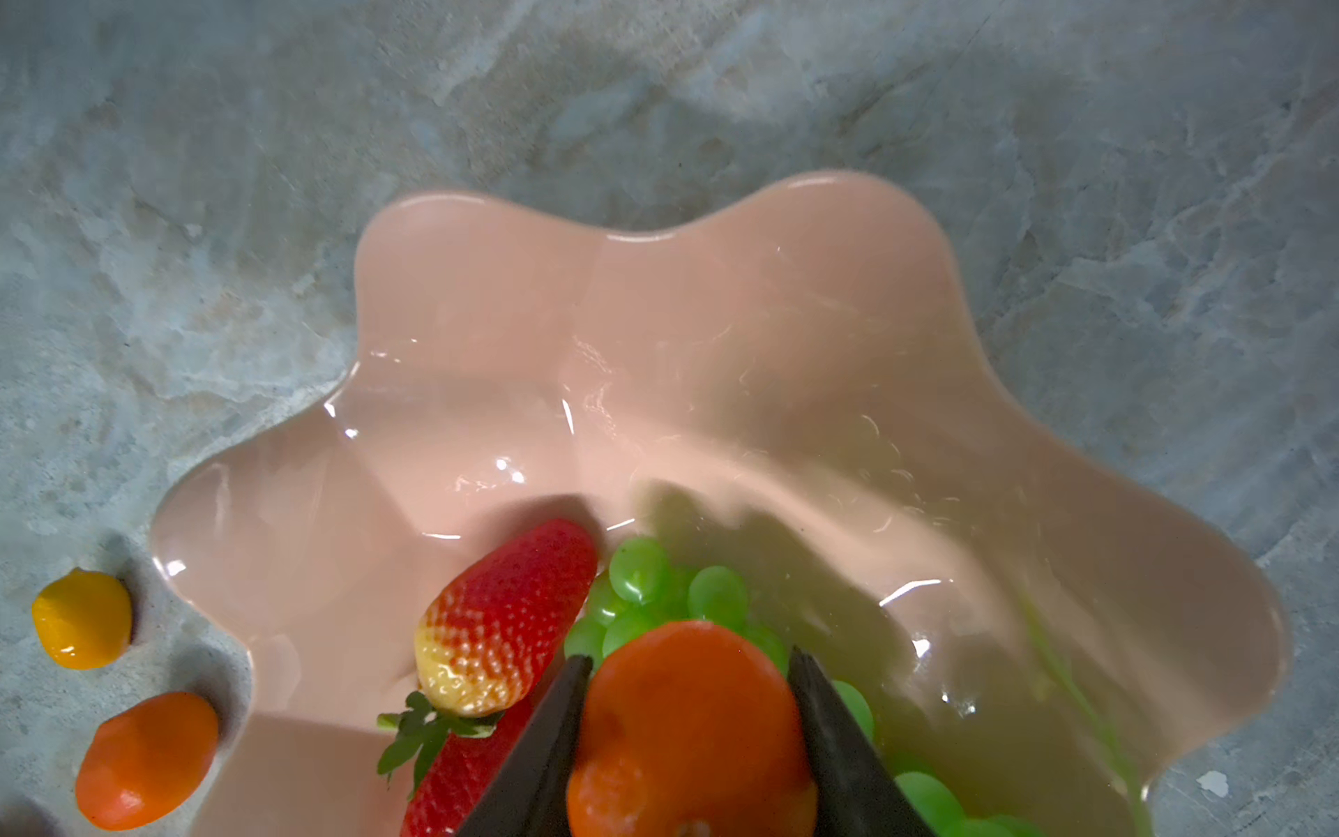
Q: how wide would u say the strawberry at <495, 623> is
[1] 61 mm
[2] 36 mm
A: [2]
